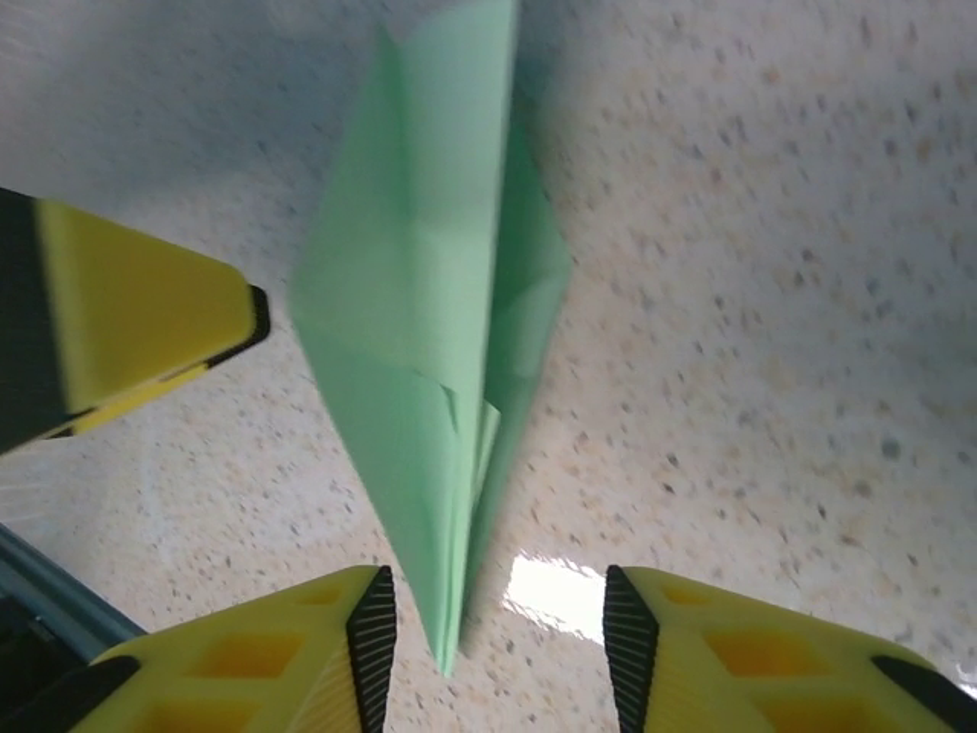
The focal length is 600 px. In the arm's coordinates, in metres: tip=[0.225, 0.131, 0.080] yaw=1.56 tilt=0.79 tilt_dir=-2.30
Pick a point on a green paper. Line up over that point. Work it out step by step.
Green paper: at (432, 274)
Where the gripper would land: (674, 513)
Gap right in the image ~ -0.073 m
Gap up in the image ~ 0.069 m
Image right, in the arm's axes = (cos(yaw), sin(yaw)) = (cos(1.56), sin(1.56)) = (0.011, 1.000)
Image up, in the arm's axes = (-sin(yaw), cos(yaw)) = (-1.000, 0.011)
Move = gap right * image right + gap up * image up = -0.073 * (0.011, 1.000) + 0.069 * (-1.000, 0.011) = (-0.070, -0.072) m
Target = tip + move = (0.225, 0.131) + (-0.070, -0.072) = (0.155, 0.059) m
Length of the move = sqrt((-0.070)**2 + (-0.072)**2) = 0.100 m
Already lined up (within 0.02 m)? 0.100 >= 0.02, so no
